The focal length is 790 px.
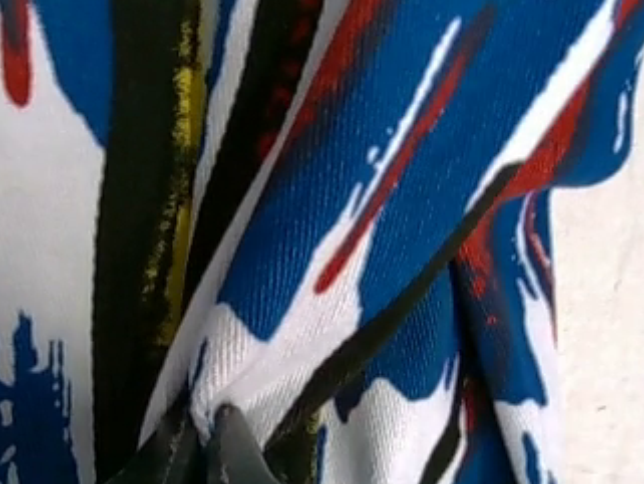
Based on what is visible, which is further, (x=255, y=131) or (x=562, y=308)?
(x=562, y=308)

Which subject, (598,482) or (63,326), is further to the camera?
(598,482)

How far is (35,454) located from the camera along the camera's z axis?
0.13 m

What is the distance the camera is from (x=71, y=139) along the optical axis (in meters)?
0.13

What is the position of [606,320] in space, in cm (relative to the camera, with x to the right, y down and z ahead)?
(7.2, 2.0, 20.7)

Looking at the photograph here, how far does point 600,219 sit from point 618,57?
0.05 m

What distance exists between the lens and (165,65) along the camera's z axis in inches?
5.39

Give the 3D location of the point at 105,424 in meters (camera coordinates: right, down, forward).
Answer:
(-0.038, 0.032, 0.132)

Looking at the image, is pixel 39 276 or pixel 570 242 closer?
pixel 39 276

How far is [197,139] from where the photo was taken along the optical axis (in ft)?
0.46

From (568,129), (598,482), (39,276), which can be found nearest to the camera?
(39,276)

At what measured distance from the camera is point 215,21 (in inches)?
5.53

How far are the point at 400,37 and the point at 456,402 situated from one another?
7.9cm

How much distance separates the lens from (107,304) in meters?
0.13

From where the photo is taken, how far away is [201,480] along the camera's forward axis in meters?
0.10

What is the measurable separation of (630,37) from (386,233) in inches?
3.01

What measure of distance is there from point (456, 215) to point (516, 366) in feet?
0.15

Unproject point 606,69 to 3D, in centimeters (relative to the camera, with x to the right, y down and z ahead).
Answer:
(5.6, -3.4, 16.9)

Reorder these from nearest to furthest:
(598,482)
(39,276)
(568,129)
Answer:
(39,276), (568,129), (598,482)

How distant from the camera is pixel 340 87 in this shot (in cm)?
12.7

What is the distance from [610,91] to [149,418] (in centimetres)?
11.4

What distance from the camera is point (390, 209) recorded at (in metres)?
0.13

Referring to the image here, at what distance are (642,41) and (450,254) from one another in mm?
72
